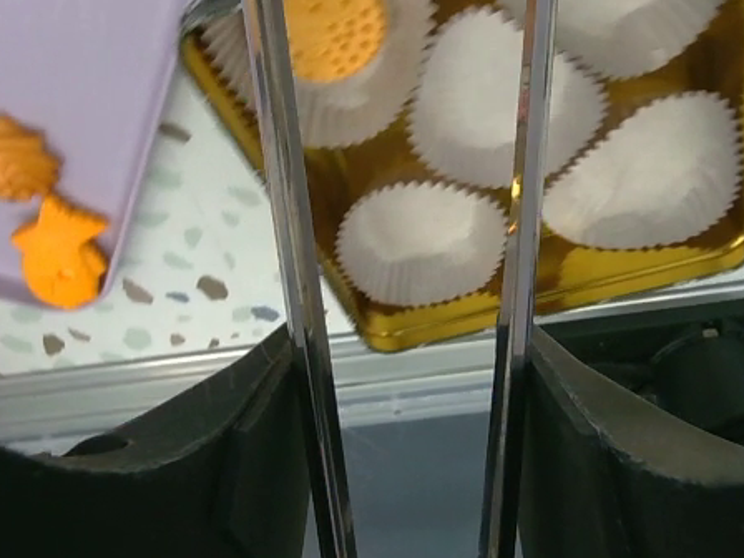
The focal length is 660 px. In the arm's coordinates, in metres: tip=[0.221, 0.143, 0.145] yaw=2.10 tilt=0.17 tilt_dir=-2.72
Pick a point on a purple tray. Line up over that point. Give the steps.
Purple tray: pixel (55, 32)
Spot straight below the gripper: (407, 98)
Error right in the picture ≈ -0.129 m
Error up in the picture ≈ 0.014 m
Picture right, in the arm's axes = (cos(yaw), sin(yaw)) = (cos(2.10), sin(2.10)) = (-0.505, 0.863)
Picture up, in the arm's axes = (-sin(yaw), cos(yaw)) = (-0.863, -0.505)
Move = error right × picture right + error up × picture up = -0.129 × (-0.505, 0.863) + 0.014 × (-0.863, -0.505) = (0.053, -0.118) m
New position = tip + move = (0.221, 0.143) + (0.053, -0.118) = (0.274, 0.025) m
Length of the move = √(0.053² + (-0.118)²) = 0.129 m
Lined up before moving (within 0.02 m)? 0.129 ≥ 0.02, so no
